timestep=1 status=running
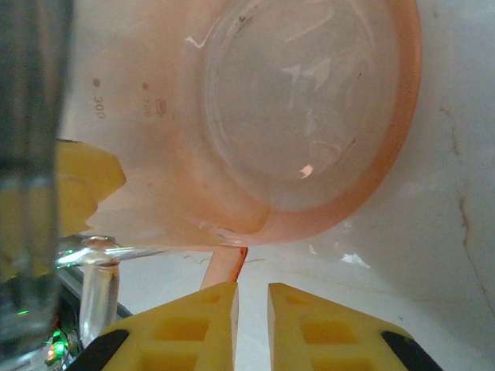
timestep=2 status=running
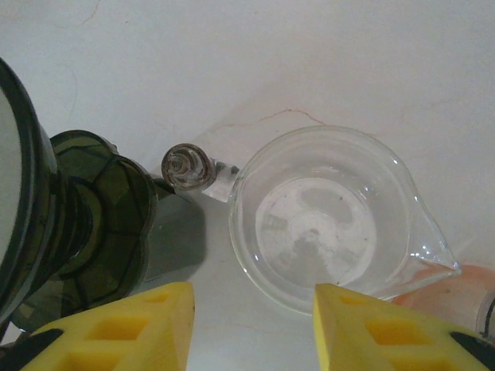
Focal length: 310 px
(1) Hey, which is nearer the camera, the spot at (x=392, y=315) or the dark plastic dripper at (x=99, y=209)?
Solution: the spot at (x=392, y=315)
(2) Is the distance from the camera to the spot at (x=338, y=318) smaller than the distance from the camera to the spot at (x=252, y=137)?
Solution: yes
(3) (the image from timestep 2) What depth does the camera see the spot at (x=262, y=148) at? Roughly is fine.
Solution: approximately 246 millimetres
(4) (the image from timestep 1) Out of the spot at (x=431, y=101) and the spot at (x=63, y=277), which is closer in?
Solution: the spot at (x=431, y=101)
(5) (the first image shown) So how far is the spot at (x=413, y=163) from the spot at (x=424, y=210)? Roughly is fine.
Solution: approximately 14 millimetres
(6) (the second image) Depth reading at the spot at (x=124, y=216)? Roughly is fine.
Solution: approximately 153 millimetres
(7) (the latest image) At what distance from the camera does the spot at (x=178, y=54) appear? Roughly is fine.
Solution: approximately 279 millimetres
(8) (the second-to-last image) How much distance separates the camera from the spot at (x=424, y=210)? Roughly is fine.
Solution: approximately 87 millimetres
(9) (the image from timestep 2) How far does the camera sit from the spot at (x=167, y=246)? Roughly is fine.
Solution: approximately 244 millimetres
